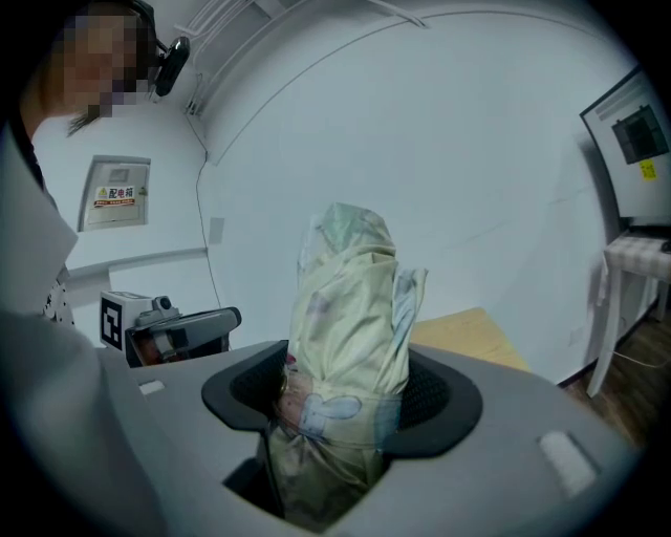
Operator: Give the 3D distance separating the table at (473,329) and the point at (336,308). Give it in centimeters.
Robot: Just about 51.0 centimeters.
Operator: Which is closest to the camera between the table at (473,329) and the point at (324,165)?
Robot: The table at (473,329) is closer.
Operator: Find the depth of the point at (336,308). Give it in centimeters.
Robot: Maybe 7.4 centimeters.
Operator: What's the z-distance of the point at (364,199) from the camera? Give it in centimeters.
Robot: Roughly 55.6 centimeters.
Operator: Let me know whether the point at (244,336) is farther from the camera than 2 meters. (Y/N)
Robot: N.
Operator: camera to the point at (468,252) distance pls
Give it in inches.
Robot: 17.0 inches or so.
